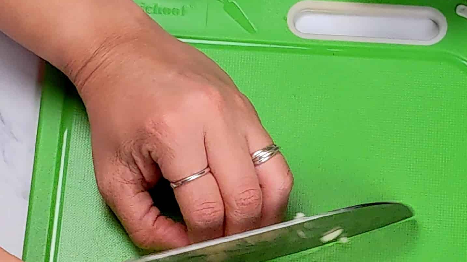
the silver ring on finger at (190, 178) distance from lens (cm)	69.2
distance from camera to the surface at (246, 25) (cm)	77.1
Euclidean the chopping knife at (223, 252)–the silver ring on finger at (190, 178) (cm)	4.4
